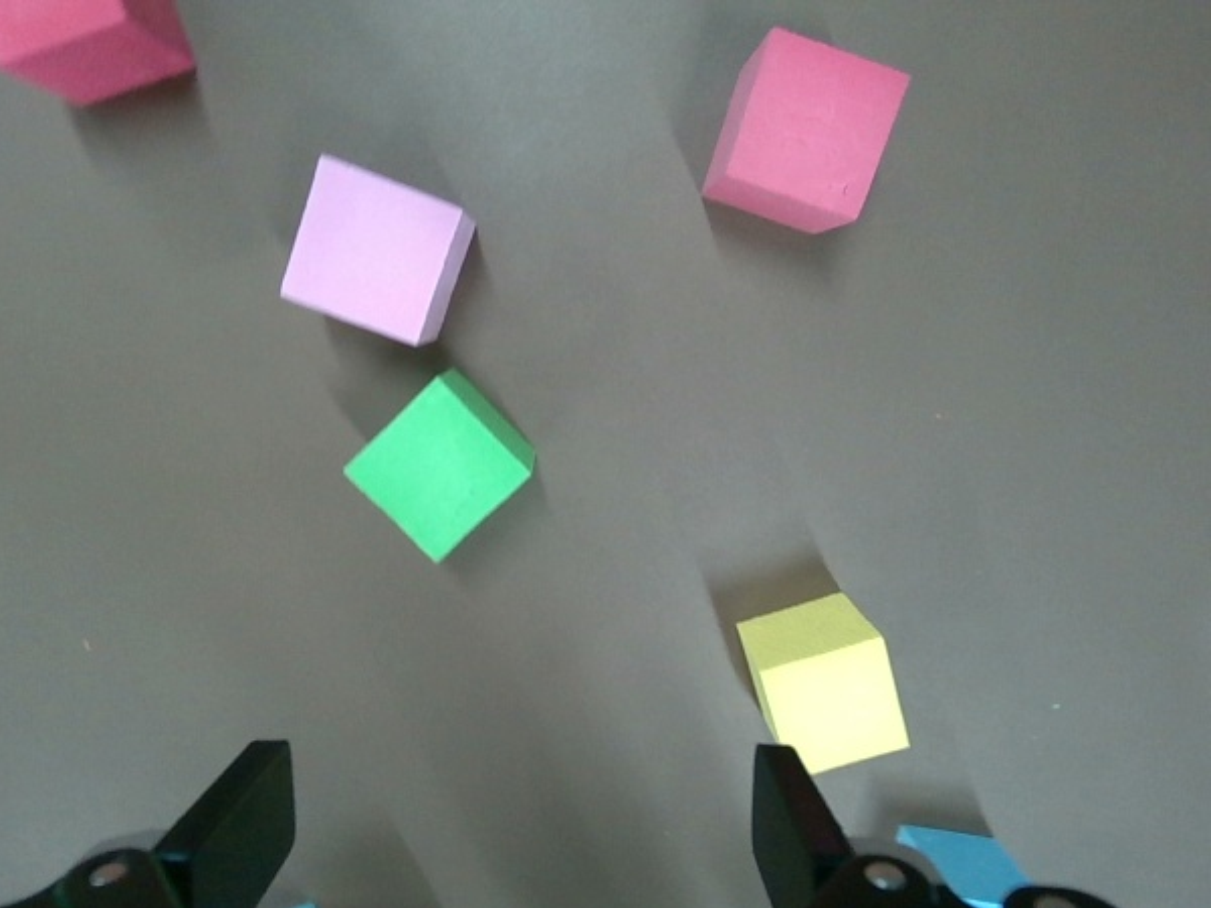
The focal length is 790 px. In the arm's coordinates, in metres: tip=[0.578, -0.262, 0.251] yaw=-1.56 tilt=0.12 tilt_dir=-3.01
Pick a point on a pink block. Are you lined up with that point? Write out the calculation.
Pink block: pixel (814, 105)
Where the gripper would land: (544, 508)
Error right in the picture ≈ 0.115 m
Error up in the picture ≈ 0.182 m
Picture right, in the arm's axes = (cos(yaw), sin(yaw)) = (cos(-1.56), sin(-1.56)) = (0.011, -1.000)
Picture up, in the arm's axes = (-sin(yaw), cos(yaw)) = (1.000, 0.011)
Move = error right × picture right + error up × picture up = 0.115 × (0.011, -1.000) + 0.182 × (1.000, 0.011) = (0.183, -0.113) m
New position = tip + move = (0.578, -0.262) + (0.183, -0.113) = (0.761, -0.375) m
Length of the move = √(0.183² + (-0.113)²) = 0.215 m
Lined up (within 0.02 m)? 0.215 ≥ 0.02, so no
